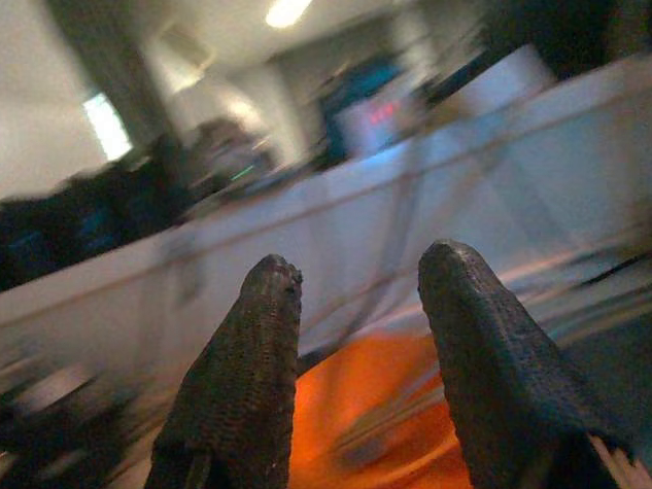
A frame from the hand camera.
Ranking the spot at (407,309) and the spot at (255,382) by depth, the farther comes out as the spot at (407,309).
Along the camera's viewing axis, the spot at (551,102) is 45 centimetres out.
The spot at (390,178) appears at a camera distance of 47 centimetres.
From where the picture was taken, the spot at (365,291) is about 50 centimetres away.
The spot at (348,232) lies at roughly 49 centimetres from the camera.
